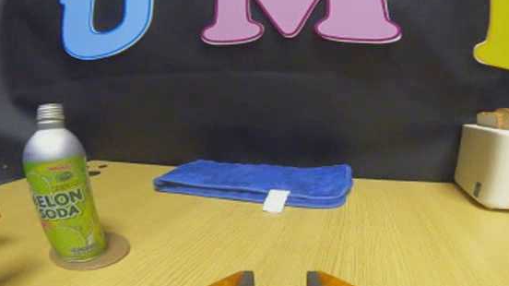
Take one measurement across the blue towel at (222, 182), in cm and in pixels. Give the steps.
Physical size ~ 34.4 cm
Edges: (154, 180), (350, 186)
Size in pixels = sqrt((350 - 154)**2 + (186 - 180)**2) = 196 px
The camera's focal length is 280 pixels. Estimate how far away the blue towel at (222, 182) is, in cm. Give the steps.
Depth = focal length * physical size / size in pixels = 280 * 34.4 / 196 = 49.1 cm
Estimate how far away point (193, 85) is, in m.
0.50
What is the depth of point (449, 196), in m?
0.45
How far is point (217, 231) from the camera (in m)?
0.33
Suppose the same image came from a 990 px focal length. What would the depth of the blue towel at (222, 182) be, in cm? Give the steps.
Depth = focal length * physical size / size in pixels = 990 * 34.4 / 196 = 173.8 cm
